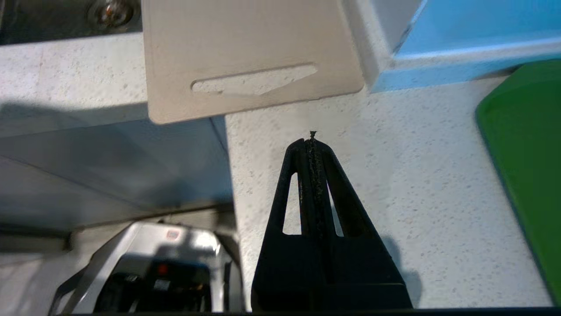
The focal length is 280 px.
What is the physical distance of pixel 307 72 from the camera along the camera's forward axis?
1.173 ft

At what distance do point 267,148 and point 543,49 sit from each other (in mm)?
349

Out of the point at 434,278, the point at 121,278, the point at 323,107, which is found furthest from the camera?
the point at 121,278

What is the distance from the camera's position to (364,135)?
0.34 metres

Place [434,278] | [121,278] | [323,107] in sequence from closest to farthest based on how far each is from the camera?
[434,278], [323,107], [121,278]

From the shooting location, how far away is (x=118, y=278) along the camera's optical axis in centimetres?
88.7

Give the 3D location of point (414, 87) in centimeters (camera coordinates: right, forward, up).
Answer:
(17.1, 36.0, 9.0)

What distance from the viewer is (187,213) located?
124.1cm

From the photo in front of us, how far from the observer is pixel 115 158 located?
0.50 m

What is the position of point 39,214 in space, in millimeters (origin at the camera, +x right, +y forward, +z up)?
(-720, 839, -170)

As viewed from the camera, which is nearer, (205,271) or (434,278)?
(434,278)

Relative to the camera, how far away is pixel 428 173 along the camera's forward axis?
32.4cm

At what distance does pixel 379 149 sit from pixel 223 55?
0.736ft

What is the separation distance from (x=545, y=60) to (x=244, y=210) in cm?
41.0

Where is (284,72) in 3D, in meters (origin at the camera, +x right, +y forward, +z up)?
(0.004, 0.356, 0.107)

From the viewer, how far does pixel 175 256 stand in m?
0.91

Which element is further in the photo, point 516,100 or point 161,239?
point 161,239

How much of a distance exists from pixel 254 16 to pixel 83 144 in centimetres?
31.7

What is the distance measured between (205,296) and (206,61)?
76.4cm

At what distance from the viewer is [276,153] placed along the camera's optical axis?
1.049ft

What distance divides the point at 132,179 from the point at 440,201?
61.6 cm

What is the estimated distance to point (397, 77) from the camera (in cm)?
33.0
